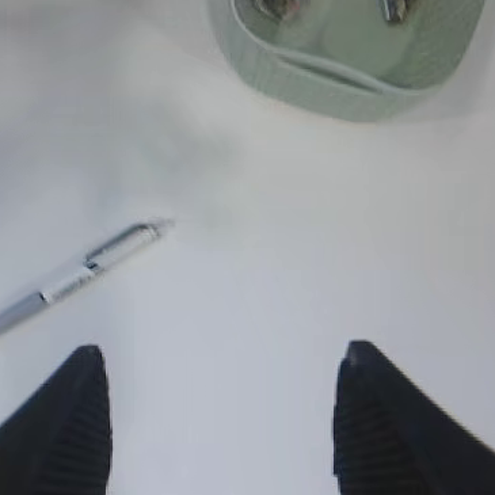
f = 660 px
how far left or right do the fingers have to go to be in line with the blue-grey pen @ 77,274
Measure in meters. No need to be exact.

left 0.09 m

If the gripper moves 0.4 m in the direction it points, is it still short of the blue-grey pen @ 77,274, or not? Reply YES or NO.

NO

